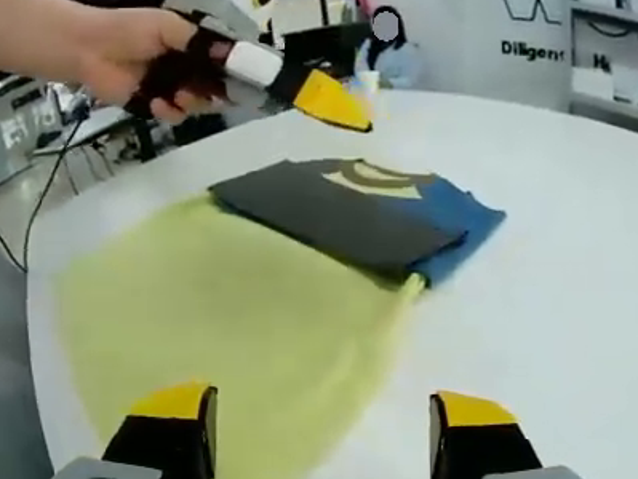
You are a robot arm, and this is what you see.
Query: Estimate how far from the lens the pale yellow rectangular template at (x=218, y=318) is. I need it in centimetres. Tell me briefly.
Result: Close to 25 cm.
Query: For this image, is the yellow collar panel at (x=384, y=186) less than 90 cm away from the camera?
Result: yes
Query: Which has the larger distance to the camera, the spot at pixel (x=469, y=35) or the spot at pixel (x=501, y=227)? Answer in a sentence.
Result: The spot at pixel (x=469, y=35) sits farther back.
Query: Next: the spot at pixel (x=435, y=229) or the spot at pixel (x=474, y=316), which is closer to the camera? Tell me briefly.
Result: The spot at pixel (x=474, y=316).
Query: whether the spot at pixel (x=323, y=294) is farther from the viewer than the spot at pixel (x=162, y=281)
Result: no
